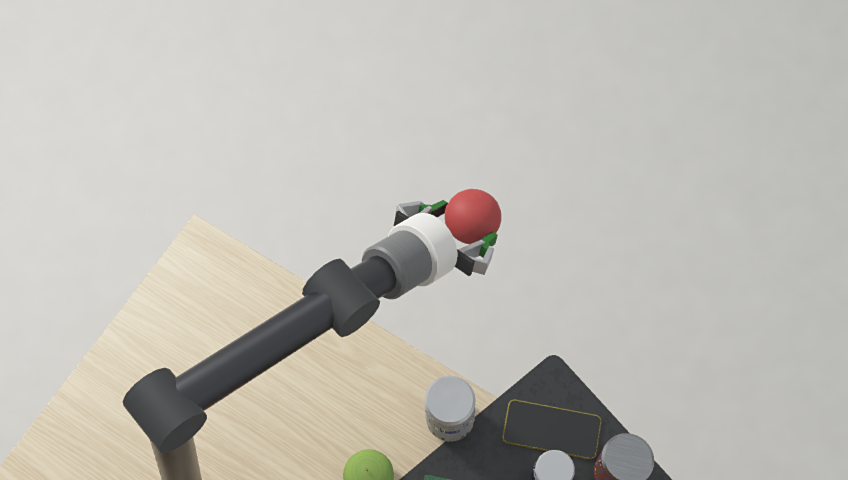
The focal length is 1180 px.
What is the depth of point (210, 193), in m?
2.770
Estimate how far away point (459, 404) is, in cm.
169.2
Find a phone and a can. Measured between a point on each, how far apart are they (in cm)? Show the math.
Phone: pixel (552, 429), depth ≈ 177.8 cm
Can: pixel (450, 408), depth ≈ 169.0 cm
Gap across the image ≈ 16.2 cm
Depth gap = 177.8 − 169.0 = 8.8 cm
Straight-line distance = √(gap across the image² + depth gap²) = √(16.2² + 8.8²) = 18.4 cm
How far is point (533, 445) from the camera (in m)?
1.769
